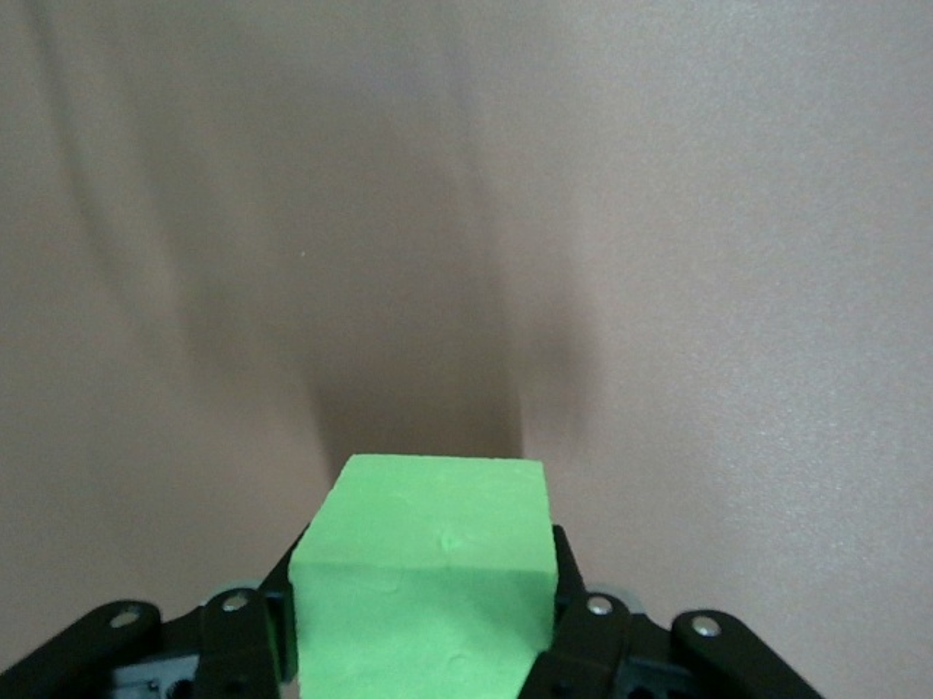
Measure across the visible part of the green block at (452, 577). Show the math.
Real size: about 5.7 cm
Edge pixels: (290, 577), (556, 577)
Size in pixels = 556 - 290 = 266 px
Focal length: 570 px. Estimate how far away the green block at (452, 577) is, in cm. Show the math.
Depth = focal length * real size / size in pixels = 570 * 5.7 / 266 = 12.2 cm
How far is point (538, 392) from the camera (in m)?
0.195
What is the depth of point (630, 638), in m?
0.107
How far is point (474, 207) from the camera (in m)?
0.189
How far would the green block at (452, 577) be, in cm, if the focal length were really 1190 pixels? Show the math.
Depth = focal length * real size / size in pixels = 1190 * 5.7 / 266 = 25.5 cm
